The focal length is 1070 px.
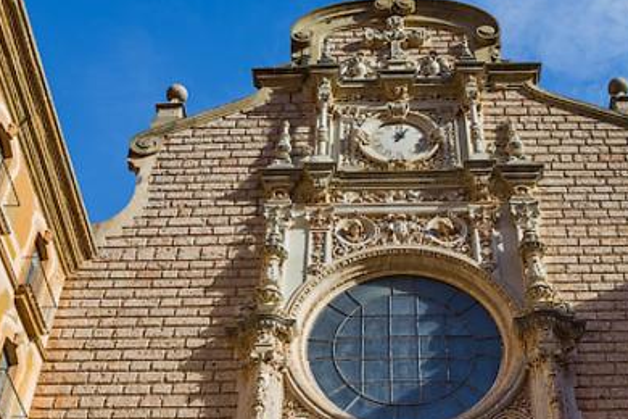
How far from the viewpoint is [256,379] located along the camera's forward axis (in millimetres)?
16668

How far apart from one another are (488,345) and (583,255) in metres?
2.50

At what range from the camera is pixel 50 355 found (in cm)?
1789

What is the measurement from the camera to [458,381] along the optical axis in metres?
17.0

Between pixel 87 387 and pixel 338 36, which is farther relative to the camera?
pixel 338 36

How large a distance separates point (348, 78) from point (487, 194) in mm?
4144

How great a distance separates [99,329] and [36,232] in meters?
1.92

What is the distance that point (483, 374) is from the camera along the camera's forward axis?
17026mm

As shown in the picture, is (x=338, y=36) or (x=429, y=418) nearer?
(x=429, y=418)

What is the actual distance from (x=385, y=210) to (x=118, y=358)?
5.39 m

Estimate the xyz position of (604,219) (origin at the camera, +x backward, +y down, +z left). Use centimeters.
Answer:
(-1900, 19, -519)

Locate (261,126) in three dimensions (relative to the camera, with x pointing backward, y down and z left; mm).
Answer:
(-21414, -1610, 1014)

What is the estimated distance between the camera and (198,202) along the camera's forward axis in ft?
65.8

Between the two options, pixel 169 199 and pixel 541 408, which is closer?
pixel 541 408

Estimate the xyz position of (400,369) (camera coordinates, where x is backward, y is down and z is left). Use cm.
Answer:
(-1724, 260, -140)

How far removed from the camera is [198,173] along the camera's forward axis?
20.6 metres

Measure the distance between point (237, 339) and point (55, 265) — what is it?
3633 millimetres

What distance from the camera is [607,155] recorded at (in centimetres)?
2026

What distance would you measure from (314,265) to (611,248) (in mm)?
5172

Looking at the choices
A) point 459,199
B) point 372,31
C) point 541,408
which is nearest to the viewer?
point 541,408

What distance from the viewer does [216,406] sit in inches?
662

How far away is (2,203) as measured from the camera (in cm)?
1696

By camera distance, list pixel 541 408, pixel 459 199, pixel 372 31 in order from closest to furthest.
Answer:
pixel 541 408, pixel 459 199, pixel 372 31
